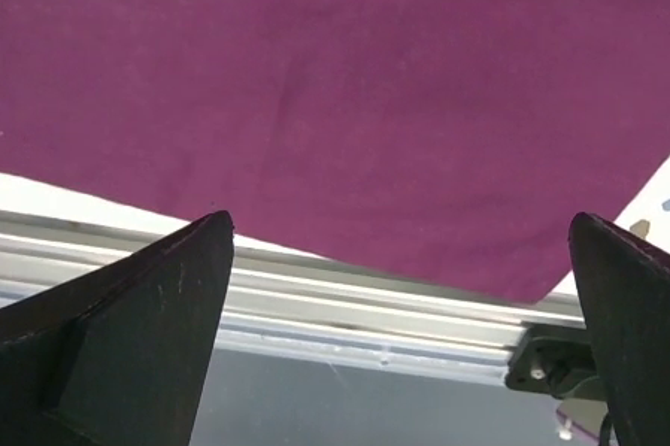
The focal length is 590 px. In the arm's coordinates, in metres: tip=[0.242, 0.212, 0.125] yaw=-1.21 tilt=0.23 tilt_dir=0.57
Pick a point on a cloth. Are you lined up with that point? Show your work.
Cloth: at (405, 27)
Going straight down, the gripper lands at: (416, 27)
Error right in the image: about -0.004 m
Error up in the image: about 0.000 m
Image right, in the arm's axes = (cos(yaw), sin(yaw)) = (cos(-1.21), sin(-1.21)) = (0.353, -0.936)
Image up, in the arm's axes = (-sin(yaw), cos(yaw)) = (0.936, 0.353)
Move = error right * image right + error up * image up = -0.004 * (0.353, -0.936) + 0.000 * (0.936, 0.353) = (-0.001, 0.004) m
New position = tip + move = (0.242, 0.212) + (-0.001, 0.004) = (0.241, 0.216) m
Length of the move = sqrt((-0.001)^2 + 0.004^2) = 0.004 m
Lined up (within 0.02 m)? 0.004 < 0.02, so yes
